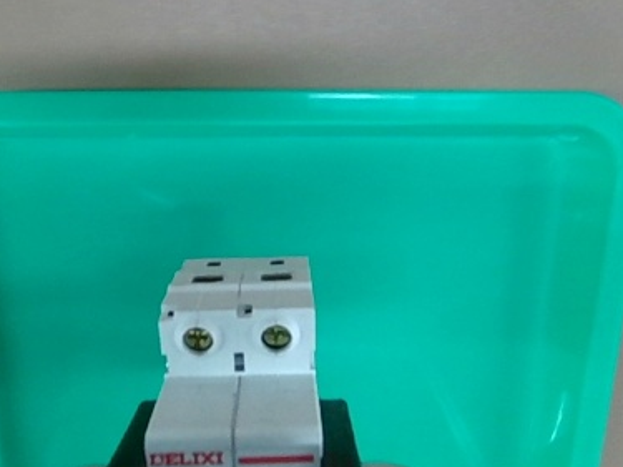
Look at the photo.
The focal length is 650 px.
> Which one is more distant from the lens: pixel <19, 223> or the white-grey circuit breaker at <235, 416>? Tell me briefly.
Pixel <19, 223>, I'd say.
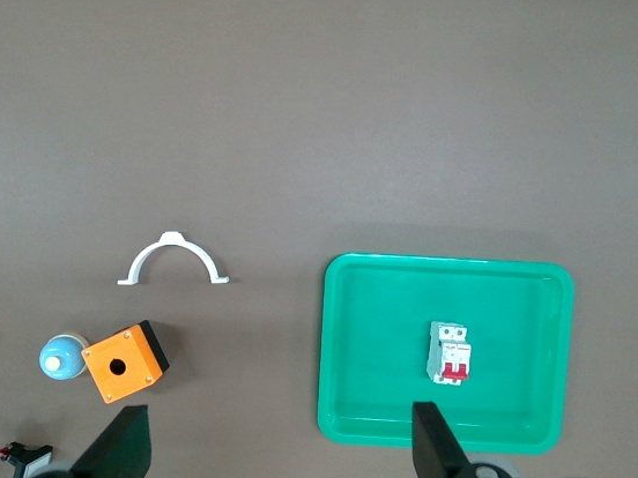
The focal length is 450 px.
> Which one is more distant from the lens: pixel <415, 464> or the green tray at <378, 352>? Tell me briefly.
The green tray at <378, 352>, I'd say.
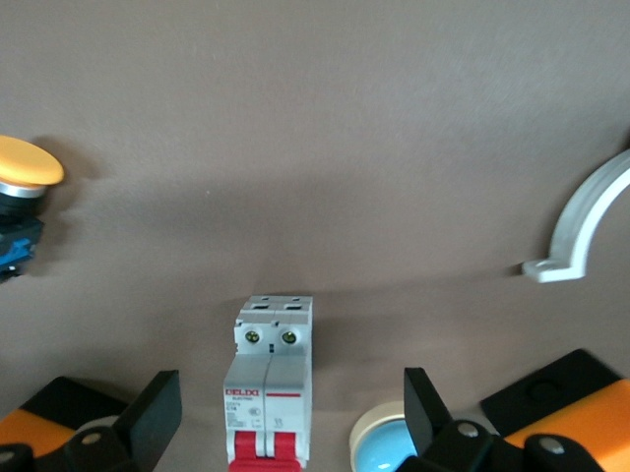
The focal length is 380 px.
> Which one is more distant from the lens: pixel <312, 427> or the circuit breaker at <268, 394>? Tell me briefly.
Pixel <312, 427>, I'd say.
